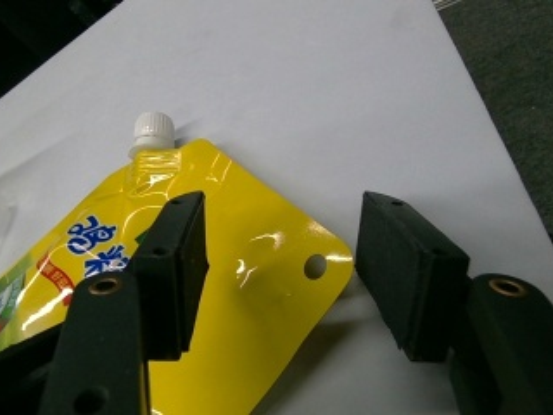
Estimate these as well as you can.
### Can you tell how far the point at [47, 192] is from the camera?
About 25.5 centimeters

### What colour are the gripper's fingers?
The gripper's fingers are black.

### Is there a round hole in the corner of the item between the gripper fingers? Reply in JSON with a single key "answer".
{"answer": "yes"}

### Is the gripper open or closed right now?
The gripper is open.

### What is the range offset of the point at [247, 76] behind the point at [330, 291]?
About 8.4 centimeters

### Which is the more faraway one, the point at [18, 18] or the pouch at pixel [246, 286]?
The point at [18, 18]

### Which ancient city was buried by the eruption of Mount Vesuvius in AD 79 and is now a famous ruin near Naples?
The city was Pompeii.

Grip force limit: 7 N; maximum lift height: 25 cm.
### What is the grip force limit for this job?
7 N

